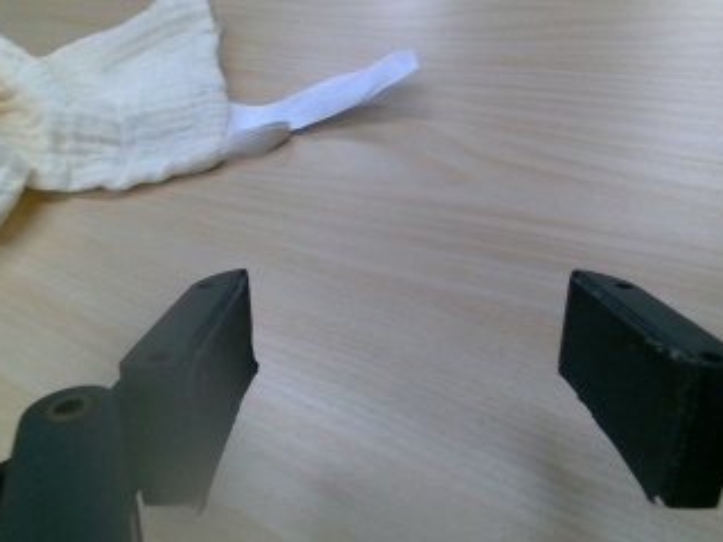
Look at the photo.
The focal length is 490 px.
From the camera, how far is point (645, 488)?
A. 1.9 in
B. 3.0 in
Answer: B. 3.0 in
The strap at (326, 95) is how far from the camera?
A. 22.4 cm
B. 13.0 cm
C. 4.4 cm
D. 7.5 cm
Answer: A. 22.4 cm
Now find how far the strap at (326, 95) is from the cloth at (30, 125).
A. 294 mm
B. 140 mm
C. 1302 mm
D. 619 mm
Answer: B. 140 mm
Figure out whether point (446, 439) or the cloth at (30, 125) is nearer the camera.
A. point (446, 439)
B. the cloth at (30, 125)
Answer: A. point (446, 439)
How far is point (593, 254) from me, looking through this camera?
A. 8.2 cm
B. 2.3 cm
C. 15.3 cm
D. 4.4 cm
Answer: C. 15.3 cm
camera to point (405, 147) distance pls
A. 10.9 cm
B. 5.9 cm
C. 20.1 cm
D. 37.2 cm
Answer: C. 20.1 cm
